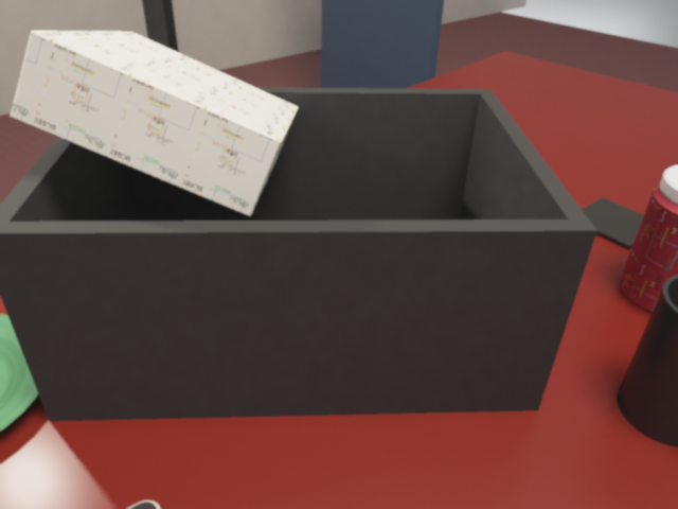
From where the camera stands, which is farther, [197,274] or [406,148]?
[406,148]

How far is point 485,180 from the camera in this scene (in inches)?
21.93

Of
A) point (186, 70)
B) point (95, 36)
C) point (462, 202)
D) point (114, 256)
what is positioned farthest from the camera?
point (462, 202)

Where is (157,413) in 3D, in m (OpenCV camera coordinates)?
(-0.138, 0.121, 0.448)

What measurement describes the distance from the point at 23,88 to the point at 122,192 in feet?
0.720

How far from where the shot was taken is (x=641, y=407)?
1.462ft

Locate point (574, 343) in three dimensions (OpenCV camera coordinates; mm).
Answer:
(214, 80, 534)

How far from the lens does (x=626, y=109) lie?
1022 mm

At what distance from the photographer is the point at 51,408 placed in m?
0.440

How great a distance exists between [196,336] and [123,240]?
0.087 meters

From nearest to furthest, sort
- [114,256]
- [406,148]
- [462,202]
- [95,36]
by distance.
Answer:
[114,256] < [95,36] < [406,148] < [462,202]

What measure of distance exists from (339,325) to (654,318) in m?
0.228

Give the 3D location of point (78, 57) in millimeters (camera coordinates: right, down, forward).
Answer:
(-161, -122, 365)

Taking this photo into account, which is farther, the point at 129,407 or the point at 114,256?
the point at 129,407

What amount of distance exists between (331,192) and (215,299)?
0.267m

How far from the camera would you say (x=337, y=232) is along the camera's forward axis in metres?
0.362

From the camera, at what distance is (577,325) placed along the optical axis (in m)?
0.554

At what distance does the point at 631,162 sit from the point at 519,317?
0.557 m

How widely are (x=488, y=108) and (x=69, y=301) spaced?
0.391 meters

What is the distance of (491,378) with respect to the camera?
44.4 cm

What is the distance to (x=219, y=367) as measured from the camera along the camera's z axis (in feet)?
1.390

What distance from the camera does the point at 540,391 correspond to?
0.455 m
